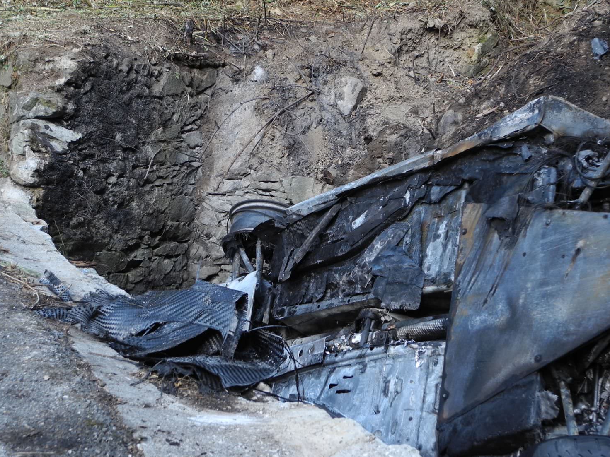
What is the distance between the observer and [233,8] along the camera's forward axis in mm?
10750

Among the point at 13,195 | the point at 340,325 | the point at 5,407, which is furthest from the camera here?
the point at 13,195

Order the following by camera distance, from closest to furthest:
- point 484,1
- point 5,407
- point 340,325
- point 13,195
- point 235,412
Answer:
point 5,407 < point 235,412 < point 340,325 < point 13,195 < point 484,1

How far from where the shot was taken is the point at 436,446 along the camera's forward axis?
4.31 metres

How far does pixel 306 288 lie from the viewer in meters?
6.65

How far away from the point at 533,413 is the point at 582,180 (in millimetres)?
1555

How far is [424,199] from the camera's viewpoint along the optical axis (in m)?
5.75

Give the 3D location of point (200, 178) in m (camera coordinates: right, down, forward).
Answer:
(-1.43, -0.68, 10.04)

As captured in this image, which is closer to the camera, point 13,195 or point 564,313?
point 564,313

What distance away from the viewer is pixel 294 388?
584cm

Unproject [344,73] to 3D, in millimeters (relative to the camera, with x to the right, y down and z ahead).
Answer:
(560, -2160, 10176)

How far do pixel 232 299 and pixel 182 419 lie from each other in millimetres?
1957

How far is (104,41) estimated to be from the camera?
30.6 feet

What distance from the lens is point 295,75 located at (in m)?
10.3

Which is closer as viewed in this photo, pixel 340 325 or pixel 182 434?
pixel 182 434

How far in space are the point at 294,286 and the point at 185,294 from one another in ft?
3.55

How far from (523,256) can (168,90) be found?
21.5ft

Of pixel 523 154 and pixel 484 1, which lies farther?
pixel 484 1

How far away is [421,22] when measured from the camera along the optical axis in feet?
32.9

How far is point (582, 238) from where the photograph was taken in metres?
4.06

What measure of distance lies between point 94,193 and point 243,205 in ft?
7.24

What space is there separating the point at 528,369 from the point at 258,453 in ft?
4.99

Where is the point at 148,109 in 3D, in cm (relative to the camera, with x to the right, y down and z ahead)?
(-203, -155, 954)
